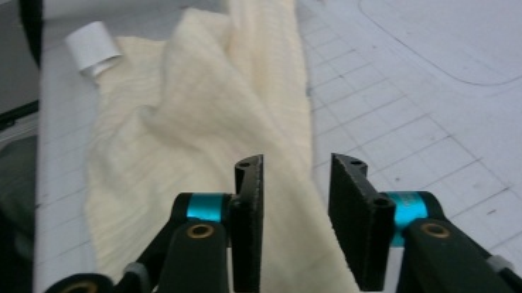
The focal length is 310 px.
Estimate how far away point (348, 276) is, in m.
0.14
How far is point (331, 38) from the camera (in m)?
0.24
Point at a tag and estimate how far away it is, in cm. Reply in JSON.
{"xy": [94, 46], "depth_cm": 25.4}
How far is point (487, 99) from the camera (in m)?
0.18
